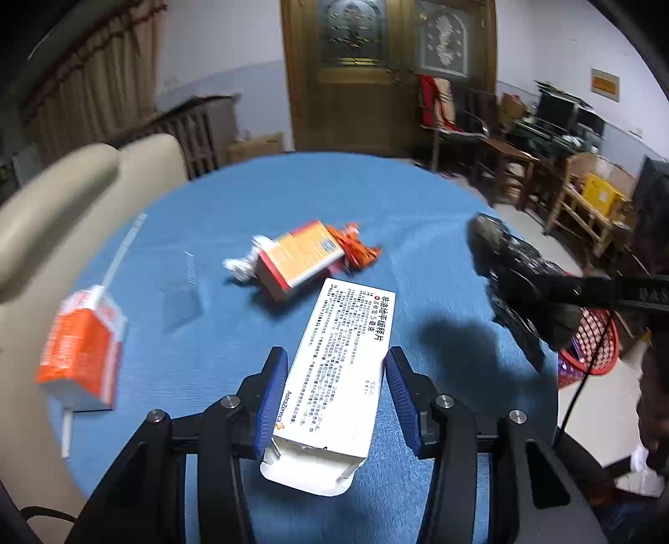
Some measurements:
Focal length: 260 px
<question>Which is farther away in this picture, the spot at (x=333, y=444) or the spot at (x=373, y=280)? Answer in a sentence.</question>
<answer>Comparing the spot at (x=333, y=444) with the spot at (x=373, y=280), the object at greater depth is the spot at (x=373, y=280).</answer>
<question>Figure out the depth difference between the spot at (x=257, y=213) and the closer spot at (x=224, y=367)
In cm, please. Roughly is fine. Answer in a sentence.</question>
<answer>The additional distance from the camera to the spot at (x=257, y=213), beyond the spot at (x=224, y=367), is 21 cm.</answer>
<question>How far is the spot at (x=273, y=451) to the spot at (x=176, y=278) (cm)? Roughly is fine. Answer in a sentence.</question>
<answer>The distance separating the spot at (x=273, y=451) and the spot at (x=176, y=278) is roughly 33 cm.</answer>
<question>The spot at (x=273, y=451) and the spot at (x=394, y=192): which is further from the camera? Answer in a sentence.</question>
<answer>When the spot at (x=273, y=451) and the spot at (x=394, y=192) are compared by camera distance, the farther is the spot at (x=394, y=192).</answer>
